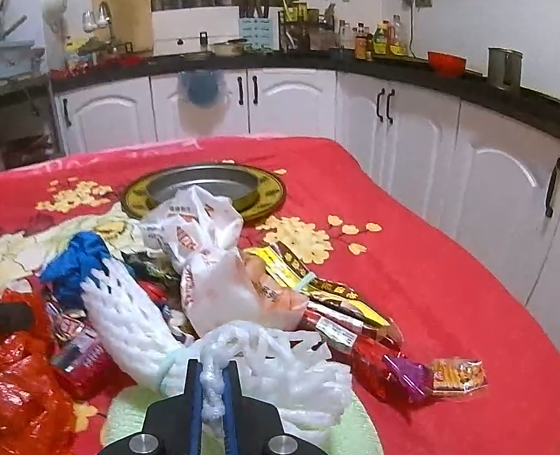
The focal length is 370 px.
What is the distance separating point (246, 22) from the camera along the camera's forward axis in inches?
73.85

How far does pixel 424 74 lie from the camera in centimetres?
100.5

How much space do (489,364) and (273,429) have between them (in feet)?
0.709

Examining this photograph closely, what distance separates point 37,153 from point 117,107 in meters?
0.408

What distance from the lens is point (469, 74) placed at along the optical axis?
1156 millimetres

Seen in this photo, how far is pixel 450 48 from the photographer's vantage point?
1.470 meters

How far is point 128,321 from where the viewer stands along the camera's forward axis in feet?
0.492

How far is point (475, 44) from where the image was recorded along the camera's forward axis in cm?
132.0

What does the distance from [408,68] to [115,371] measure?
1.207 metres

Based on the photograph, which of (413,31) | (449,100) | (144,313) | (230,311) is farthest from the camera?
(413,31)

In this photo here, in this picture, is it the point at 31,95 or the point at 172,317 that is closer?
the point at 172,317

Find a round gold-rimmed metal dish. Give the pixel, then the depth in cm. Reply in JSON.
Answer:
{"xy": [274, 189], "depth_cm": 44.7}

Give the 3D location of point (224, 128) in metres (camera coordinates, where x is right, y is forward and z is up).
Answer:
(-0.235, 1.576, 0.445)

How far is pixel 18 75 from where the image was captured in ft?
3.475

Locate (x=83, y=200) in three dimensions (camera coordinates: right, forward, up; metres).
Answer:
(-0.249, 0.420, 0.041)

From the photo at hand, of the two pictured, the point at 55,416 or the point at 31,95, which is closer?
the point at 55,416

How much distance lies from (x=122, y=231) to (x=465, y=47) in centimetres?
169.3

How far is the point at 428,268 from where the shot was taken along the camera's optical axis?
1.053 feet

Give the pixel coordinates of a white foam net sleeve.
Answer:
[131, 320]
